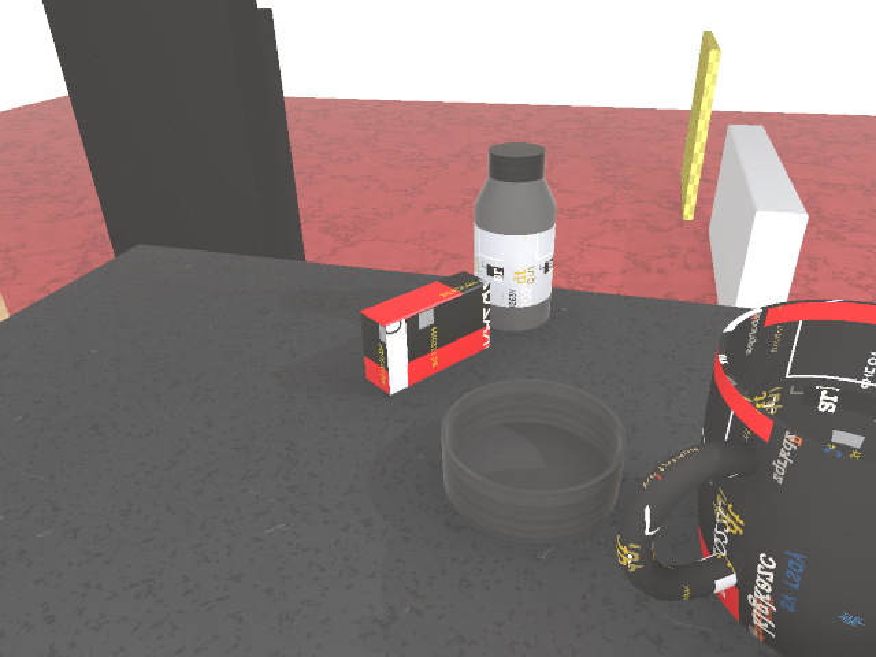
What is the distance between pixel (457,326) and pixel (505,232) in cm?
5.7
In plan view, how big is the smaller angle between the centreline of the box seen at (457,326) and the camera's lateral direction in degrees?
41
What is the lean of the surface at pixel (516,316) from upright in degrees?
0
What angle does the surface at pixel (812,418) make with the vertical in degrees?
7
